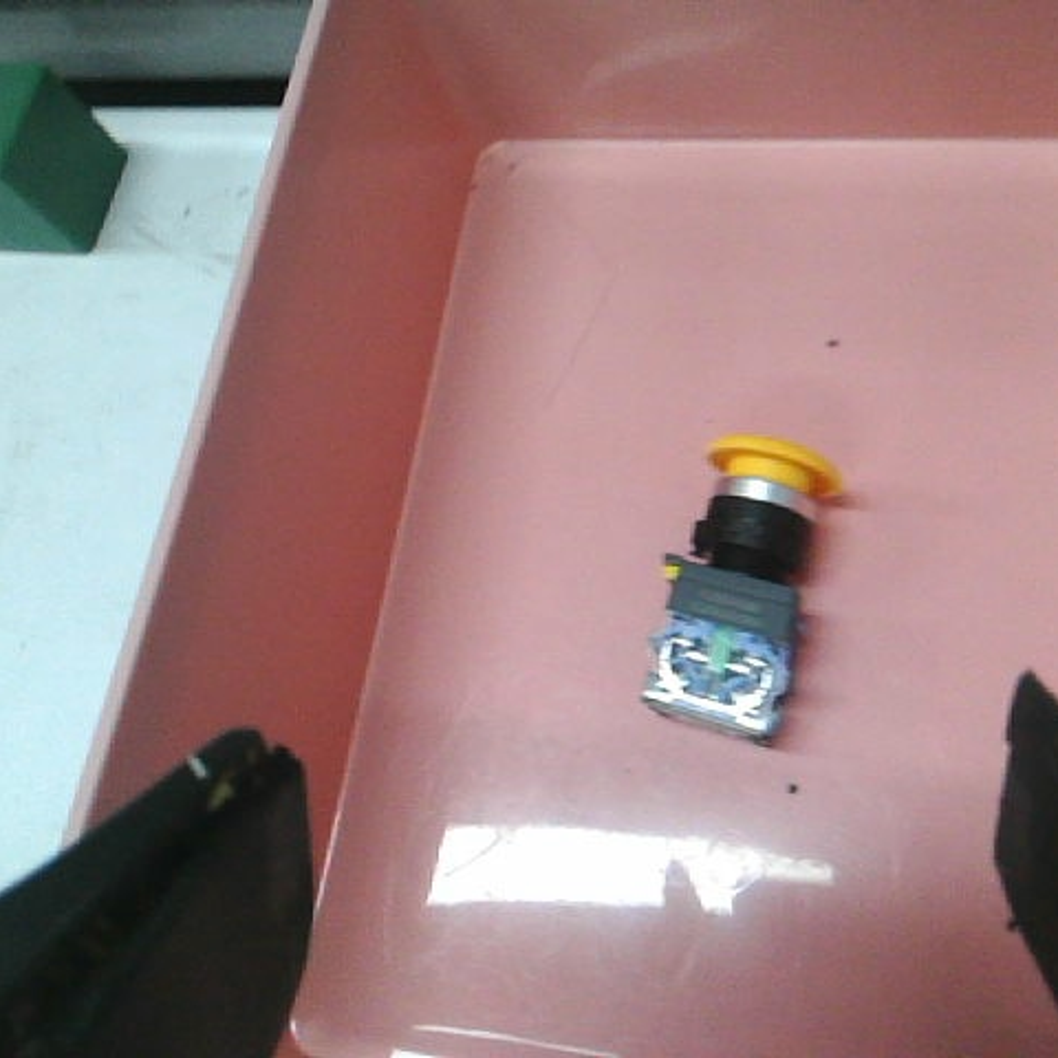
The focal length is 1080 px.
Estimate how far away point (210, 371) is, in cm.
24.7
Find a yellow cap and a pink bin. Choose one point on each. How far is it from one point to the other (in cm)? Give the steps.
Yellow cap: pixel (779, 461), depth: about 29.0 cm
Pink bin: pixel (970, 247), depth: about 34.2 cm
Offset in the image plane: about 9.6 cm
Depth offset = 34.2 - 29.0 = 5.2 cm
Distance = sqrt(offset in the image plane^2 + depth offset^2) = sqrt(9.6^2 + 5.2^2) = 10.9 cm
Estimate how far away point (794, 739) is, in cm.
29.4
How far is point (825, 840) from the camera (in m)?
0.281
